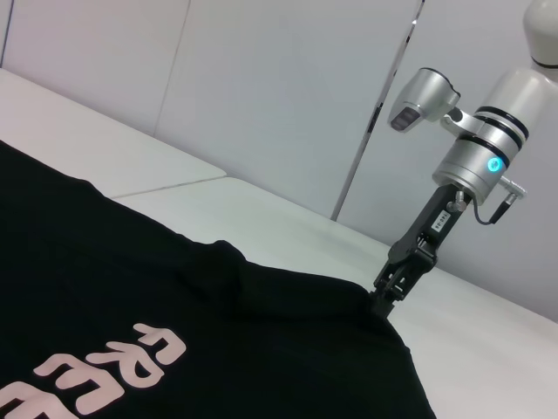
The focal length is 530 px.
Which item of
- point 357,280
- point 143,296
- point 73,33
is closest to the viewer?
point 143,296

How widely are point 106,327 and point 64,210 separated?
21.0 cm

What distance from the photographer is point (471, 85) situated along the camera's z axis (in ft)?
2.64

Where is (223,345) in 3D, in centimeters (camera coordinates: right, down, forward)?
(-4.0, 10.6, 42.7)

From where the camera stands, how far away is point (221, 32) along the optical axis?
0.92 m

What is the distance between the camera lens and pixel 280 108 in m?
0.91

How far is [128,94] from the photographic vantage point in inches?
39.69

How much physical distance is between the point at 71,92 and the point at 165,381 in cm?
83.7

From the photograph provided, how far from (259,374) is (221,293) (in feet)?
0.37

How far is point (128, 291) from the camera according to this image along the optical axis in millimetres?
454

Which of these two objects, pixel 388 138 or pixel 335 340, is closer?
pixel 335 340

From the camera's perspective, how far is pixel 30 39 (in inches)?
41.84

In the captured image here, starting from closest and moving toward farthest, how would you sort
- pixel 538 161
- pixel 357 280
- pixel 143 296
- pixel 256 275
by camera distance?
pixel 143 296 → pixel 256 275 → pixel 357 280 → pixel 538 161

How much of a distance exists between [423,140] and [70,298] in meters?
0.61

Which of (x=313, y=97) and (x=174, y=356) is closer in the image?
(x=174, y=356)

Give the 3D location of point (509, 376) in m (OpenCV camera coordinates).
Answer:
(0.246, 0.170, 0.558)

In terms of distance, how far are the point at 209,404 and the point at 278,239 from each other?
1.238 feet

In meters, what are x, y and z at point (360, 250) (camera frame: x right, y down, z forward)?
(0.132, 0.057, 0.798)

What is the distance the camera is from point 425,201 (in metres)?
0.85

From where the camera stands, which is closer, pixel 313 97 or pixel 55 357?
pixel 55 357

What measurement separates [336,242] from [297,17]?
1.237 ft

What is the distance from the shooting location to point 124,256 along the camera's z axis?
1.681 feet

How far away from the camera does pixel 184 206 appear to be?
2.329 ft
